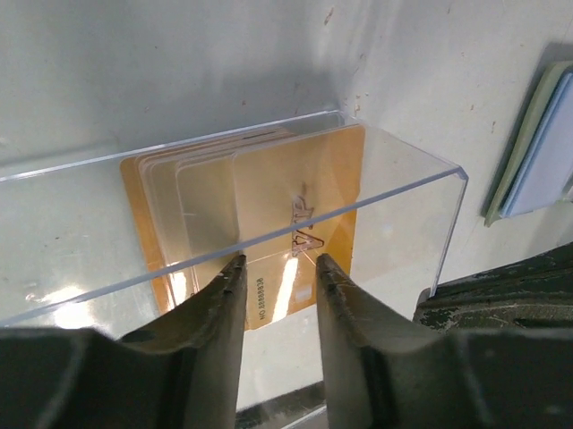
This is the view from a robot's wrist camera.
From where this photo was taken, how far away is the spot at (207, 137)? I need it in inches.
Maybe 5.3 inches.
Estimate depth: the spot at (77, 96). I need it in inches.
Looks like 4.3 inches.
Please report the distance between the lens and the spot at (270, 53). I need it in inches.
5.2 inches or so.
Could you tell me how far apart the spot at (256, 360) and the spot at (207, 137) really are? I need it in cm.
Somewhere around 13.7 centimeters.
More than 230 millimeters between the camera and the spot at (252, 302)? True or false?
False
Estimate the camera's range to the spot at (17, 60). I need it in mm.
100 millimeters, roughly.
